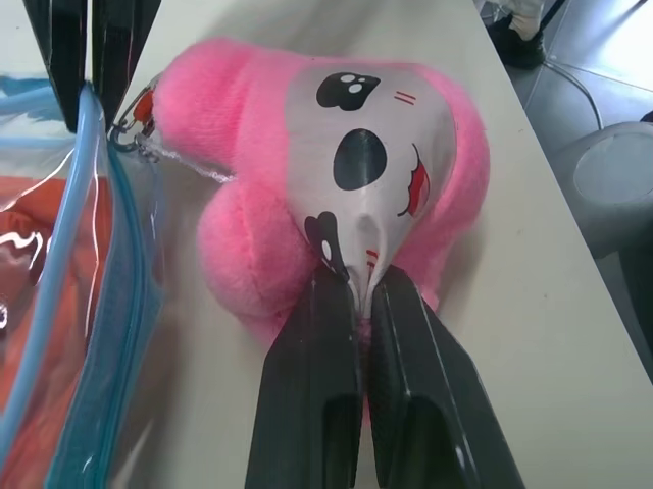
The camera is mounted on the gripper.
Can you tell me which is farther away, the surface at (191, 82) or the surface at (512, 97)? Answer: surface at (512, 97)
Camera-to-surface at (187, 110) range? I need it in inches. Answer: 4.1
Looking at this photo, is the surface at (461, 206) farther from the camera than the surface at (19, 204)? (yes/no) Answer: no
Estimate depth: the pink plush toy @ (306, 195). I need it in inches. Answer: 3.5
What's the distance from my viewpoint to the surface at (325, 120)? I need it in inches. Answer: 3.6
distance from camera to the surface at (246, 162)? I need it in inches. Answer: 3.8
how far is the pink plush toy @ (306, 195) from the surface at (325, 120) in real life
I need it in inches. Answer: 0.7
